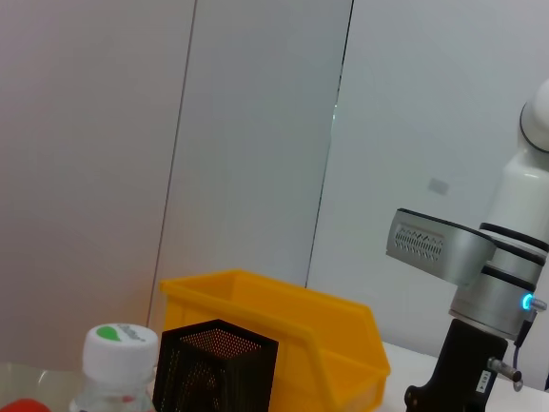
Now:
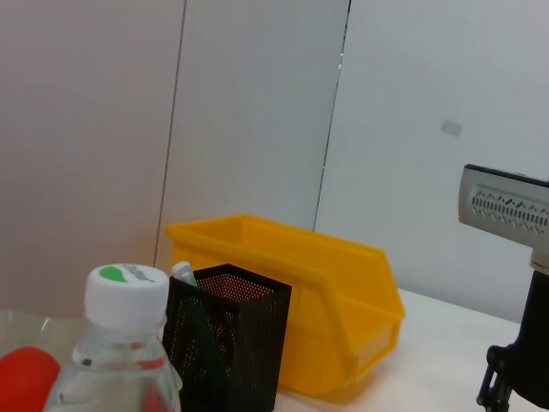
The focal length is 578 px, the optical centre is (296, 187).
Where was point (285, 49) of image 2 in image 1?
[279, 113]
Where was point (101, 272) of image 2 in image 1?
[98, 331]
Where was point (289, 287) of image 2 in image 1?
[276, 343]
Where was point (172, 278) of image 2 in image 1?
[164, 333]
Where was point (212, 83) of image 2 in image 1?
[209, 145]
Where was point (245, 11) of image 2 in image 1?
[242, 80]
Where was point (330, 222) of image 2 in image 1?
[322, 276]
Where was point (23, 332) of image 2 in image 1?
[21, 384]
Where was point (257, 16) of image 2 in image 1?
[252, 84]
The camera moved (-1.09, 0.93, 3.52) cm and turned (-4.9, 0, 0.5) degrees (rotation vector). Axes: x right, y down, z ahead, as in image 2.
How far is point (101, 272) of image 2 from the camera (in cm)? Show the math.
In image 1: (98, 331)
Lens distortion: small
Corrected for the turn = (98, 331) rotated by (4.9, 0, -0.5) degrees = (102, 281)
Disparity in y = 281 − 272 = 9 px, too small to triangulate
Depth ≈ 23.6 cm
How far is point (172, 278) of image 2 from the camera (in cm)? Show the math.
In image 1: (164, 333)
Lens distortion: small
Corrected for the turn = (164, 333) rotated by (4.9, 0, -0.5) degrees = (167, 283)
Disparity in x = 167 − 172 = -5 px, too small to triangulate
Depth ≈ 44.8 cm
